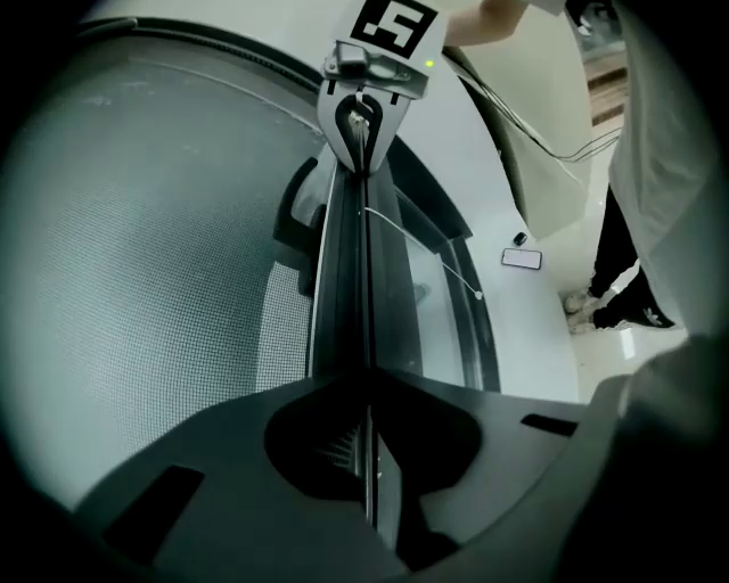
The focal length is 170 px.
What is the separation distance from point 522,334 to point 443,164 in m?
0.689

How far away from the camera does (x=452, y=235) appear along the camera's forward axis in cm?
79.9

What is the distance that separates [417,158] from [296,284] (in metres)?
0.573

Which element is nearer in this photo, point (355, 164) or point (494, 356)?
point (355, 164)

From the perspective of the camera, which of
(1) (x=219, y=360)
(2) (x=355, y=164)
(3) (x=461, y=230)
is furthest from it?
(3) (x=461, y=230)

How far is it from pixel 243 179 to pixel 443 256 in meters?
0.844

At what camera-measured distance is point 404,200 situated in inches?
23.86

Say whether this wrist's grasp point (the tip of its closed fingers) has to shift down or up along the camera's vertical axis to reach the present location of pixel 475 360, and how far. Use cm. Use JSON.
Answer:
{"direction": "down", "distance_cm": 21.9}

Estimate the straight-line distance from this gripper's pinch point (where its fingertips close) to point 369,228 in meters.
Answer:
0.115

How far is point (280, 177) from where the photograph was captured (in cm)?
19.9

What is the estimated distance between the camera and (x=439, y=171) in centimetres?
52.2

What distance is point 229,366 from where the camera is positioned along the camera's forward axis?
107mm

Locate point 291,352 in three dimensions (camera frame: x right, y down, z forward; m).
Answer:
(-0.066, 0.056, 0.142)

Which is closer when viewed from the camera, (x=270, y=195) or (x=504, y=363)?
(x=270, y=195)

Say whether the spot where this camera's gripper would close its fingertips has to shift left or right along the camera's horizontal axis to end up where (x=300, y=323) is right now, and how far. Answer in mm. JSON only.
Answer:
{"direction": "left", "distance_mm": 69}

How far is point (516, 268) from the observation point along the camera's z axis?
591mm

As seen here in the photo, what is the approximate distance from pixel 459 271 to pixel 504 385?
51.4 centimetres

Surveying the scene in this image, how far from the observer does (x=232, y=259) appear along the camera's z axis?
0.132 meters

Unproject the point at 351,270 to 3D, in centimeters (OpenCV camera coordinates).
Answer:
(-1.1, -1.5, 13.5)

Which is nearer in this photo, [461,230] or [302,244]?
[302,244]

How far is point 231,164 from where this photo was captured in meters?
0.153

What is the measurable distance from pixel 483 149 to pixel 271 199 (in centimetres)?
73.5

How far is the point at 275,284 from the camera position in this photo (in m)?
0.153

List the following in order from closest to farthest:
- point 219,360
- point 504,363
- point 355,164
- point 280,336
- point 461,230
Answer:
point 219,360 < point 280,336 < point 355,164 < point 504,363 < point 461,230

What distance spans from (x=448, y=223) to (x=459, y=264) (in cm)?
20.2

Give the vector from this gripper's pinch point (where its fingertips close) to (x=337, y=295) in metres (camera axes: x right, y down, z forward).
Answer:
(-0.028, -0.049, 0.015)

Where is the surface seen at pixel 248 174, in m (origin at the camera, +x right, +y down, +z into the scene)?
(-0.144, -0.143, 0.166)
